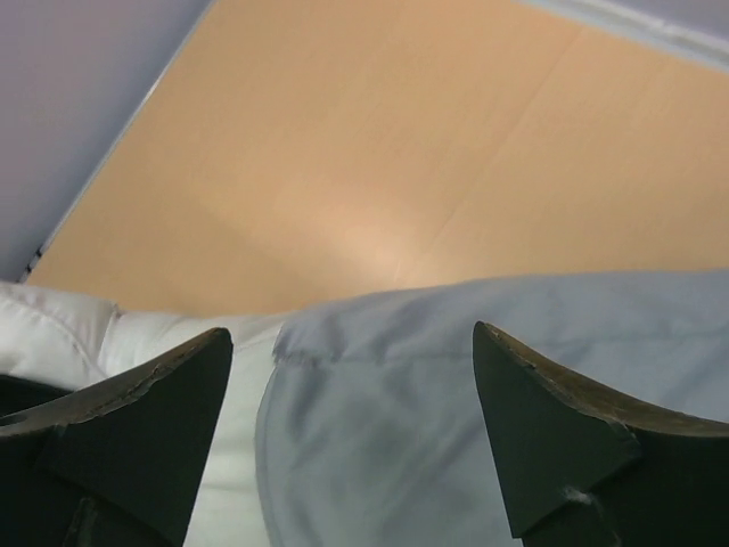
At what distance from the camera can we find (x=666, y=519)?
0.190 ft

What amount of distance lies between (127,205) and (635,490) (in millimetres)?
712

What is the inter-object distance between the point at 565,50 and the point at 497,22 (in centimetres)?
8.9

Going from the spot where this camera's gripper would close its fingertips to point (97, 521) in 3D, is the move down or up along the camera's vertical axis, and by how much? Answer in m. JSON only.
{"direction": "down", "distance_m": 0.023}

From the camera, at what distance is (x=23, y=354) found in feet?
0.966

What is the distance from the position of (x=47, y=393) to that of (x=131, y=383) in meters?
0.231

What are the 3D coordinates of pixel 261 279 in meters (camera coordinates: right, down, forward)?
(-0.127, 0.004, 0.544)

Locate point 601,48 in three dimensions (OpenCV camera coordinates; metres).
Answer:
(0.249, -0.242, 0.472)

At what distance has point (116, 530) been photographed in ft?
0.269

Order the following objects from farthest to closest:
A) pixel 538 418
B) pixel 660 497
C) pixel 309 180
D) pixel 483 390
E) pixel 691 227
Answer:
1. pixel 309 180
2. pixel 691 227
3. pixel 483 390
4. pixel 538 418
5. pixel 660 497

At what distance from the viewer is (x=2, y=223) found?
665 millimetres

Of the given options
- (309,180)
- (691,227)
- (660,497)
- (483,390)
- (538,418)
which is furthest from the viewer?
(309,180)

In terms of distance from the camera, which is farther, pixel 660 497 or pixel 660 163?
pixel 660 163

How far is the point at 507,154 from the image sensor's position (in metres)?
0.477

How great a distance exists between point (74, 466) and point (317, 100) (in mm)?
565

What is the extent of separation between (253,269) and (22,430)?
493 millimetres

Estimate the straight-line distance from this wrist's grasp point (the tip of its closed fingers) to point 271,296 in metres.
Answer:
0.399

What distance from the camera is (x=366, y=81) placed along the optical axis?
0.556 meters

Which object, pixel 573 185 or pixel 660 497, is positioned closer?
pixel 660 497

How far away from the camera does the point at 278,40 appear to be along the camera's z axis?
2.025 ft

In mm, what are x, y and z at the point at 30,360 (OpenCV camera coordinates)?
(-221, 55, 293)

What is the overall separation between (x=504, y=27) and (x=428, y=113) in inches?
5.16

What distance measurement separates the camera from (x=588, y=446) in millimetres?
73

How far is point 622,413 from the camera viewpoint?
0.251 ft

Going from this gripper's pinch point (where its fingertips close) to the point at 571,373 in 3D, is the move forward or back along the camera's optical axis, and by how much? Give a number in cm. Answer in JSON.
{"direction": "back", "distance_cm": 4.9}

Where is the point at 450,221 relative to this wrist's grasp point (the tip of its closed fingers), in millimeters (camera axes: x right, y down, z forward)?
(94, -78, 331)

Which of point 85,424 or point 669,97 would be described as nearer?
point 85,424
